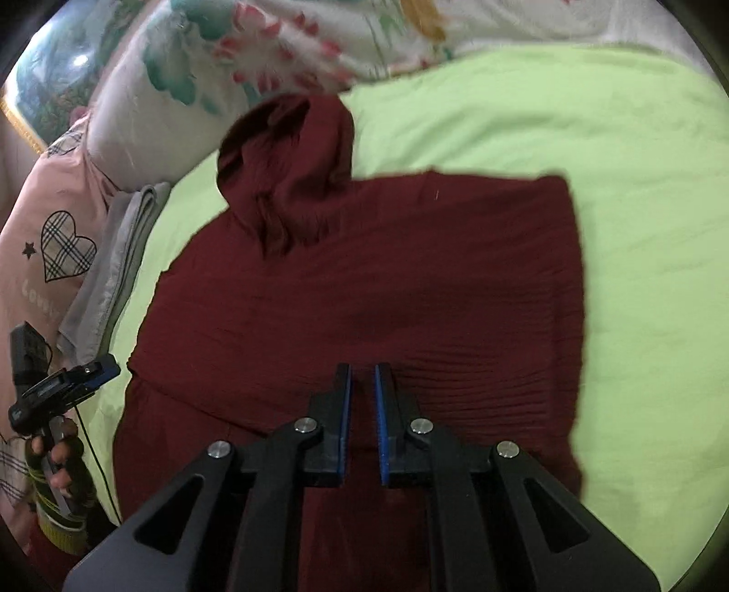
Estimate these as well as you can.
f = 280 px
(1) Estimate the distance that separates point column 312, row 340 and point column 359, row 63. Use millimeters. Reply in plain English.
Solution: Straight-line distance, point column 312, row 340 to point column 359, row 63: 402 mm.
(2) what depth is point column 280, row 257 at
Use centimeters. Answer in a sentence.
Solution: Looking through the camera, point column 280, row 257 is about 23.0 cm away.
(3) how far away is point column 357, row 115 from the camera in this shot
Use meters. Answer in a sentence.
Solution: From the viewpoint of this photo, point column 357, row 115 is 0.310 m away.
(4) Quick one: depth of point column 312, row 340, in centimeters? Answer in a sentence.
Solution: Along the camera's viewing axis, point column 312, row 340 is 16.8 cm out.
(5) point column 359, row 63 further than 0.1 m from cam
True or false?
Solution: true
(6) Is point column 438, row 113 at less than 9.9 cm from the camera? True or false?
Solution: false
